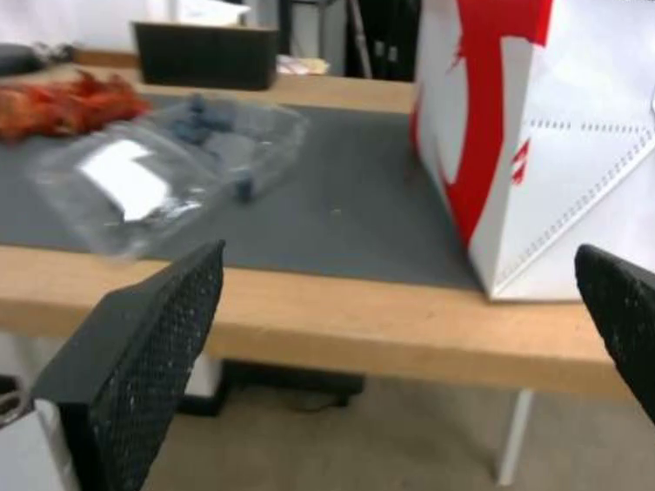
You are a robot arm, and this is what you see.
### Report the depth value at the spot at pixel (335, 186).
43.9 centimeters from the camera.

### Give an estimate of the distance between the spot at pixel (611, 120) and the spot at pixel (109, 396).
That's roughly 28.0 centimeters.

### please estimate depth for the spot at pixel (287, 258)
I'd say 33.5 centimeters.

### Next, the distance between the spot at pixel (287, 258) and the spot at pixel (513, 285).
My estimate is 16.8 centimeters.

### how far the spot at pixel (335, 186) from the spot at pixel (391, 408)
Best guess: 96.5 centimeters.

